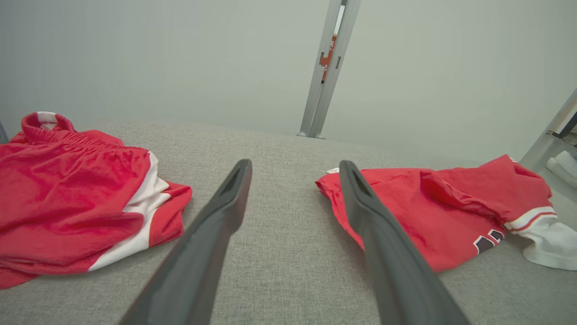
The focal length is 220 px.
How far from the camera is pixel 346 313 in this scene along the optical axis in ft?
0.576

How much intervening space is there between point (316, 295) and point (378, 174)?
0.164 metres

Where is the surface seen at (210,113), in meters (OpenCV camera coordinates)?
(-0.247, -0.134, 0.703)

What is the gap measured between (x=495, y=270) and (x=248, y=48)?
2.193ft

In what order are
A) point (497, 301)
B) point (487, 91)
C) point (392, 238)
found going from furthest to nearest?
point (487, 91) > point (497, 301) > point (392, 238)

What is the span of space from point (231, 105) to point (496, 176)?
2.113ft

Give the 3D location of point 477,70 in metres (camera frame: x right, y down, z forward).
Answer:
(0.630, -0.283, 0.704)

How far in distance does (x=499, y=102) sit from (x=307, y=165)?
89.0 cm

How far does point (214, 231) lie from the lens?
6.8cm

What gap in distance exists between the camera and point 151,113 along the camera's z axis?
0.684 metres

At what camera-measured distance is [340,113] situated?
2.455 ft

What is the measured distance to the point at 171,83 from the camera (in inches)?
25.34

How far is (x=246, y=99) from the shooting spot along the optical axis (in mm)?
690

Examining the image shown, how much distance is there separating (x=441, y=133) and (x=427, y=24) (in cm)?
39.7

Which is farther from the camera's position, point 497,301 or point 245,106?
point 245,106

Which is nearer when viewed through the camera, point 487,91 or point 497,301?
point 497,301

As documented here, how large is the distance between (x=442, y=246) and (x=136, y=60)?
78.2 cm

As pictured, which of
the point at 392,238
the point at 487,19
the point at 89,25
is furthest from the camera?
the point at 487,19

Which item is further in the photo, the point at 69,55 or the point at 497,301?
the point at 69,55

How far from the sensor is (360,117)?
76.0 cm

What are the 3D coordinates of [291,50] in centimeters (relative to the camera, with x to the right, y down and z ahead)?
(1.2, -30.0, 62.8)

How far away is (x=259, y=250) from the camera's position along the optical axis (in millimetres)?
207

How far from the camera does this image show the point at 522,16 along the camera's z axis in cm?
62.7
